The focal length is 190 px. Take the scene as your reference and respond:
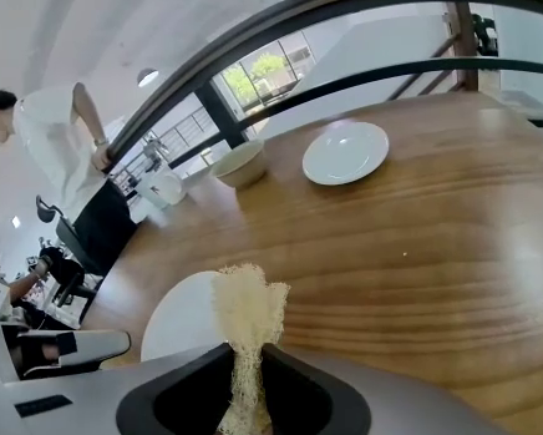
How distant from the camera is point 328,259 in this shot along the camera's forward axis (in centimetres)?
17.4

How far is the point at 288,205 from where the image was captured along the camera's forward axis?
0.853 feet

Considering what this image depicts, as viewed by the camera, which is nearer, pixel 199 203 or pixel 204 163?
pixel 199 203

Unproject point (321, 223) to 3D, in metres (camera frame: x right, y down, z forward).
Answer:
(0.056, 0.006, 0.210)

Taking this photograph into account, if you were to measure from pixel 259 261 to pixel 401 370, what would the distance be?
0.545 ft

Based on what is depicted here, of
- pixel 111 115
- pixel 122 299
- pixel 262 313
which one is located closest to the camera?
pixel 262 313

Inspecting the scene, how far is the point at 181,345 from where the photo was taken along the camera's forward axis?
0.16 meters

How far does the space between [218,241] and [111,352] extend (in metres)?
0.20

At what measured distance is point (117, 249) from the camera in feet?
2.42

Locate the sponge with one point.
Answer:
(248, 298)

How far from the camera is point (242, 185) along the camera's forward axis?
344 mm

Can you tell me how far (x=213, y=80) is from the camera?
48.9 cm

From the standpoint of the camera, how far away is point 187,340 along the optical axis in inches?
6.52

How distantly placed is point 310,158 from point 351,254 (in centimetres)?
17.8

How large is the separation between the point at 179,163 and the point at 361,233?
2.301 feet

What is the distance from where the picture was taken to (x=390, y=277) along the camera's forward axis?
0.450ft

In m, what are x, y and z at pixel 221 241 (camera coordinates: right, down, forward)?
(-0.074, 0.034, 0.270)

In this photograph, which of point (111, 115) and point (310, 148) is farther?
point (111, 115)
